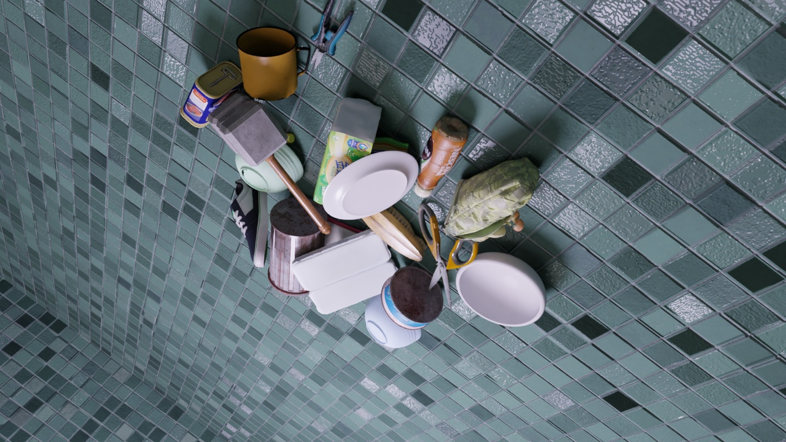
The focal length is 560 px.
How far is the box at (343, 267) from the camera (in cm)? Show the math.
Edge pixels: (303, 288), (391, 254)
True size across the view ≈ 20.6 cm
Size in the image = √((391 - 303)² + (288 - 254)²) = 94 px
Distance from the camera = focal length × true size / size in the image = 560 × 20.6 / 94 = 122.7 cm
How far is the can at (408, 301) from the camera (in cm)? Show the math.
Edge pixels: (412, 265), (412, 329)
True size across the view ≈ 13.6 cm
Size in the image = 329 - 265 = 64 px
Distance from the camera = focal length × true size / size in the image = 560 × 13.6 / 64 = 119.0 cm
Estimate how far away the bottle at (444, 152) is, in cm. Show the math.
Edge pixels: (457, 117), (418, 196)
True size across the view ≈ 15.3 cm
Size in the image = √((457 - 418)² + (196 - 117)²) = 88 px
Distance from the camera = focal length × true size / size in the image = 560 × 15.3 / 88 = 97.4 cm
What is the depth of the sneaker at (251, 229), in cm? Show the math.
Edge pixels: (249, 186), (254, 265)
True size across the view ≈ 17.0 cm
Size in the image = √((254 - 249)² + (265 - 186)²) = 79 px
Distance from the camera = focal length × true size / size in the image = 560 × 17.0 / 79 = 120.5 cm
